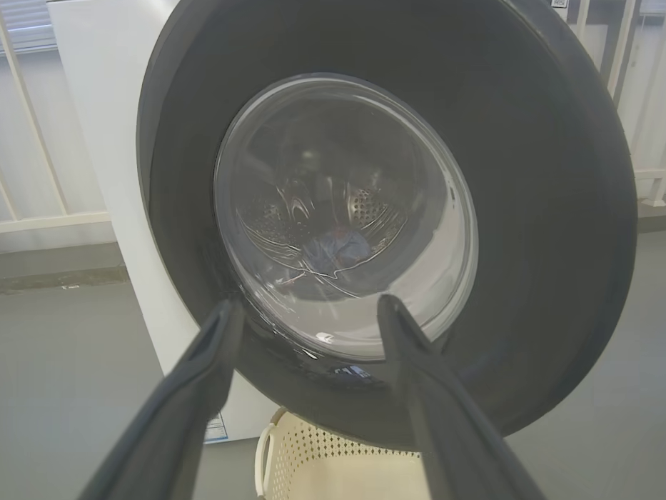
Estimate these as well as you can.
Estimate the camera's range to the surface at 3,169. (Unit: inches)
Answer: About 41.5 inches.
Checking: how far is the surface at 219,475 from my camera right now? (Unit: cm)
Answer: Looks like 58.1 centimetres.
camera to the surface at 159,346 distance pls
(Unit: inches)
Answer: 20.3 inches or so.
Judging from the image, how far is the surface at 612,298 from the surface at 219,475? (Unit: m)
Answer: It comes to 0.619 metres.
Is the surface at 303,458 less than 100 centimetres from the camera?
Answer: Yes
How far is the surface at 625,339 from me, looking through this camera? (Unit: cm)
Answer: Maybe 84.6 centimetres.
